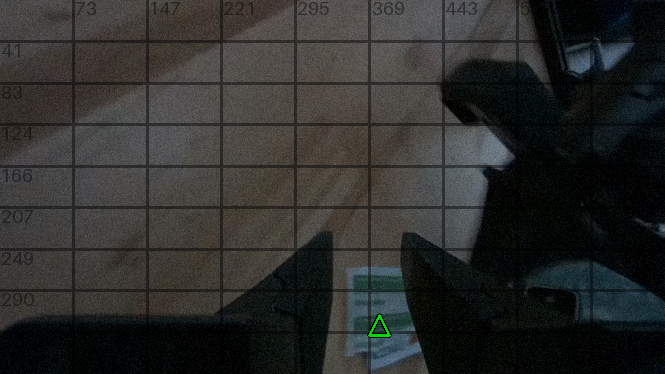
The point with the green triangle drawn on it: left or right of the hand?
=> Right
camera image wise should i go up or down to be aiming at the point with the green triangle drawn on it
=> Down
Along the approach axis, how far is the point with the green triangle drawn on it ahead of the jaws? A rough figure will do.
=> 0.05 meters
